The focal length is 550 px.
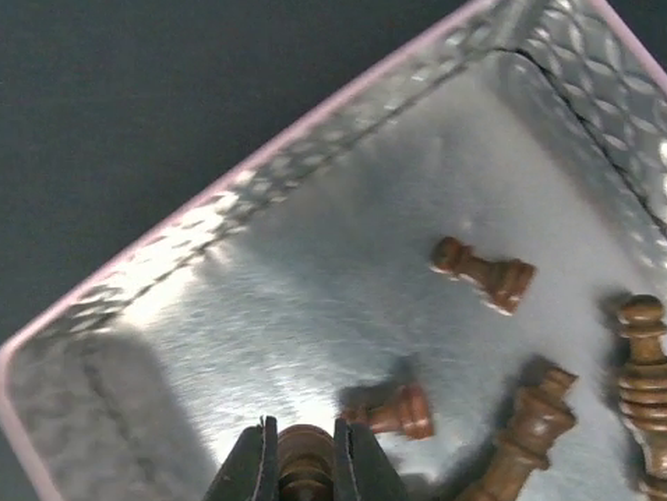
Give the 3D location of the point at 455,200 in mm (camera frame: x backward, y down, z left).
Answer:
(-169, -15, -36)

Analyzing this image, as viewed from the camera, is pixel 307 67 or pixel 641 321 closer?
pixel 641 321

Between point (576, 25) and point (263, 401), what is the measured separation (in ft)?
0.44

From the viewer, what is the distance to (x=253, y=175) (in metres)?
0.13

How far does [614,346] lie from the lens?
0.16 metres

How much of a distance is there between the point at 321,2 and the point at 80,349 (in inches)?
5.40

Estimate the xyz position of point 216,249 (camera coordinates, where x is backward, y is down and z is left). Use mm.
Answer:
(-175, 0, 38)

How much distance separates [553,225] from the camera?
16.6 centimetres

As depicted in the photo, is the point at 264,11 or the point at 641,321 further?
the point at 264,11

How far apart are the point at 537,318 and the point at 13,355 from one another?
146 millimetres

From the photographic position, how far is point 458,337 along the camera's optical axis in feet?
0.55

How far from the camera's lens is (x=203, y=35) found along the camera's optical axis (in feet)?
0.59

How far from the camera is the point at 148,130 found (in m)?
0.18

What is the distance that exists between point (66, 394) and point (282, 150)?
0.326 ft

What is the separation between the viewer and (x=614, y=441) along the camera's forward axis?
0.16 metres

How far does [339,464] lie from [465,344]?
3.95 inches

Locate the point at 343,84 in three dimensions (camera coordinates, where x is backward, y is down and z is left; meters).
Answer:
(-0.175, -0.052, -0.003)

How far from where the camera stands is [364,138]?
17.2 cm

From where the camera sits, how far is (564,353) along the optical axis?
0.539 ft

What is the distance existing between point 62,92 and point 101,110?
0.055 ft

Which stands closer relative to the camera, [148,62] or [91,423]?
[91,423]
